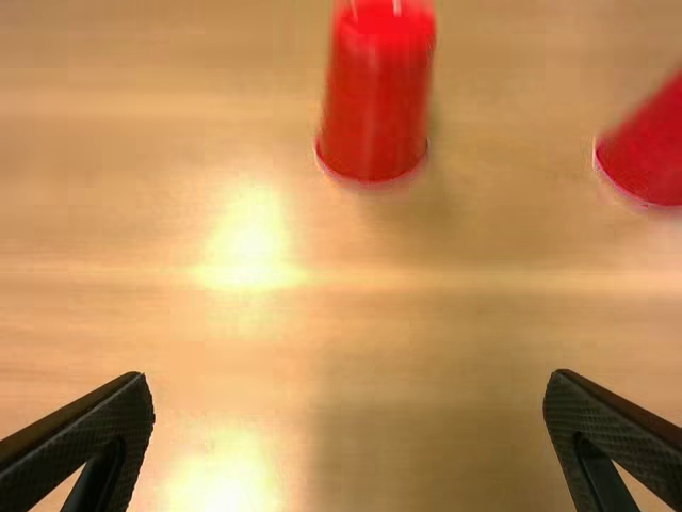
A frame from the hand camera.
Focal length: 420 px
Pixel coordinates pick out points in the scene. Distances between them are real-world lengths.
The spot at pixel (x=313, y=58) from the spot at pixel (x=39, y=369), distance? 33.0cm.
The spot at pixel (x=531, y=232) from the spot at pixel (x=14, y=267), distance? 37.3cm.
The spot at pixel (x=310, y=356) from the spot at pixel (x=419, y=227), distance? 12.3cm.
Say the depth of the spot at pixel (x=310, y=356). 26.7cm.
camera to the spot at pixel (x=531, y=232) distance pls 31.2cm.
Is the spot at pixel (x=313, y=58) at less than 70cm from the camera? Yes.
